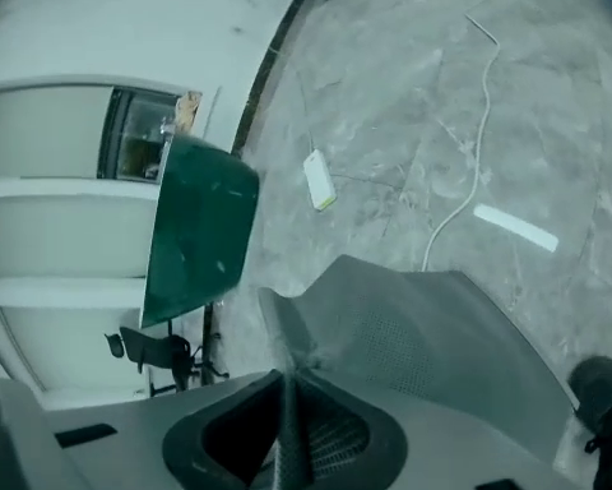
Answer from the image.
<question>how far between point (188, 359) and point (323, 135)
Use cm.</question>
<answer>201.7 centimeters</answer>
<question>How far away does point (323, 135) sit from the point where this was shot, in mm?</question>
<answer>722 millimeters</answer>
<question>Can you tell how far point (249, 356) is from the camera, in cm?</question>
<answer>103.0 centimeters</answer>
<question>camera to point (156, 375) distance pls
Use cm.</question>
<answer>141.0 centimeters</answer>
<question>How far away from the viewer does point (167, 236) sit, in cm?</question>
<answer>81.1 centimeters</answer>
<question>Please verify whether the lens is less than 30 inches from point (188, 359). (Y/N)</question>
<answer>N</answer>
